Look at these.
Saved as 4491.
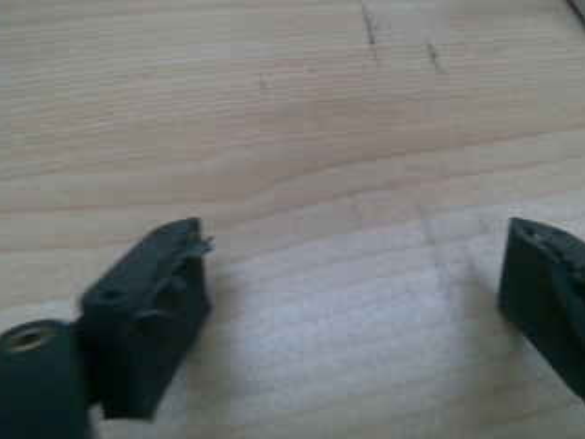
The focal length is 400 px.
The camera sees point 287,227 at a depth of 4.6 in.
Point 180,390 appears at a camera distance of 3.9 in.
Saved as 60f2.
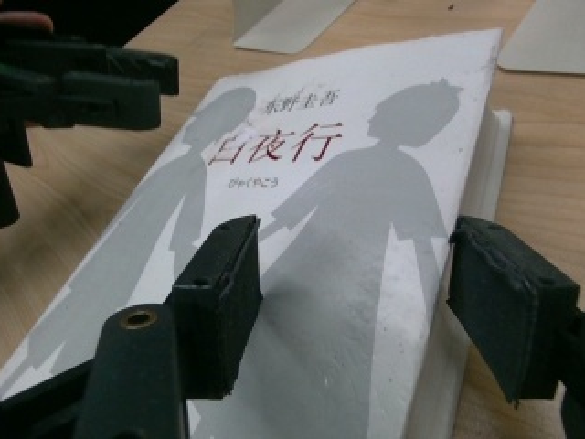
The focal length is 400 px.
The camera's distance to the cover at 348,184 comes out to 4.4 in.
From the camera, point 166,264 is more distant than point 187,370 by 2.5 in.
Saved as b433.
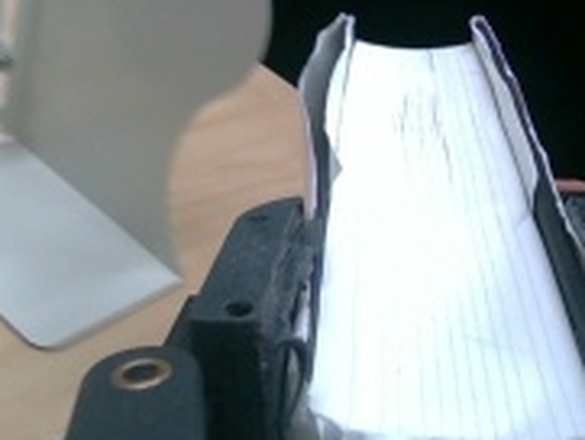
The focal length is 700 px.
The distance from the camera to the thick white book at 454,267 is 3.7 in.
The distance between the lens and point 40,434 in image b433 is 10.9 in.
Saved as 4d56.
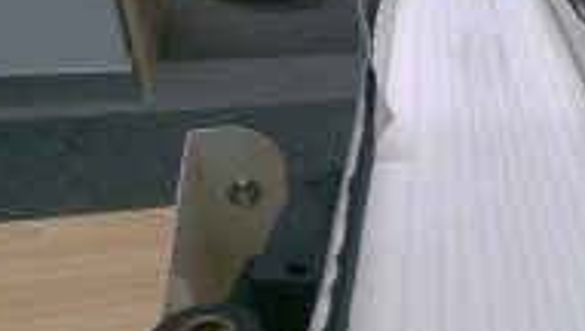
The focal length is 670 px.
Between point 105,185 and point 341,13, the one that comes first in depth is point 105,185.
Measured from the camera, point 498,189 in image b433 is 4.7 in away.
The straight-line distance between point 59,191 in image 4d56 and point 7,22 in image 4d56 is 14.6 in.
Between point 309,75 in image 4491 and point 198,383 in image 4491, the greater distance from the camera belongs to point 309,75 in image 4491.
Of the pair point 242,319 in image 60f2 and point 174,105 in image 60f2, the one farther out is point 174,105 in image 60f2.
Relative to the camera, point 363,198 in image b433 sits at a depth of 4.7 in.
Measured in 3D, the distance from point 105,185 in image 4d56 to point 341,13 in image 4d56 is 32.7 in.
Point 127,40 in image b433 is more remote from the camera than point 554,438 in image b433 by 10.3 in.
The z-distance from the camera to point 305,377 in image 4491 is 3.9 in.
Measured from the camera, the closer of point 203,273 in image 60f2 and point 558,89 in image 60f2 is point 203,273 in image 60f2.
